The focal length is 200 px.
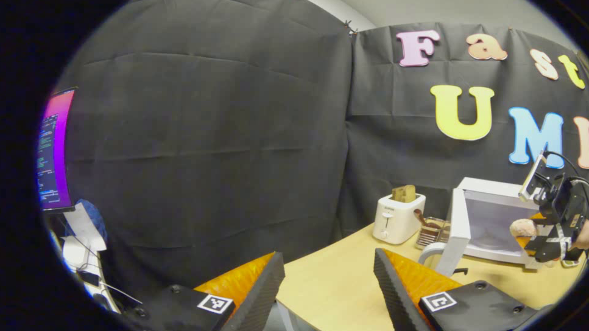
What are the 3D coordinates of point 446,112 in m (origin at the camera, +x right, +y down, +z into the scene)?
(0.772, -0.327, 0.738)

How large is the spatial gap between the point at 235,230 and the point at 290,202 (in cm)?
29.9

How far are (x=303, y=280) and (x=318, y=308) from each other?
0.116 metres

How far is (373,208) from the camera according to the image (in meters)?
1.048

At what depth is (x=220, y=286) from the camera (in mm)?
88

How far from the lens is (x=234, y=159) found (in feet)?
2.392

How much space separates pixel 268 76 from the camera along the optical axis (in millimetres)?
775

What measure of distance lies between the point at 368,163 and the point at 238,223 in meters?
0.795

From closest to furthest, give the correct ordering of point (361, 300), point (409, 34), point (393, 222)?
point (361, 300) < point (393, 222) < point (409, 34)

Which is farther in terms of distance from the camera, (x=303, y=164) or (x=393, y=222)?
(x=303, y=164)

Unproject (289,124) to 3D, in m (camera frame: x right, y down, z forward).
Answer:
(-0.026, -0.211, 0.863)

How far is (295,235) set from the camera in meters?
0.926

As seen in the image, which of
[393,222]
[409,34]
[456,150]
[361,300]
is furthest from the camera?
[409,34]

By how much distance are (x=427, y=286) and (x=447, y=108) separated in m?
1.064

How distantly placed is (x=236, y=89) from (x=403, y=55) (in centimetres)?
104.1

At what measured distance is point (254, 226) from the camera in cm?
79.3

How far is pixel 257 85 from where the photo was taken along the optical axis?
0.752 metres

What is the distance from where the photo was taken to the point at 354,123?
3.698 feet

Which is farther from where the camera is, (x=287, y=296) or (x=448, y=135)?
(x=448, y=135)

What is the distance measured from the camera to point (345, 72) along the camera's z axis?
1.053 m

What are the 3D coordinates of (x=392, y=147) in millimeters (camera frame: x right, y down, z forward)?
(546, -118, 981)

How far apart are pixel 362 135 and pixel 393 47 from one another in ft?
2.471

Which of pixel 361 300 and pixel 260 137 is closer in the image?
pixel 361 300
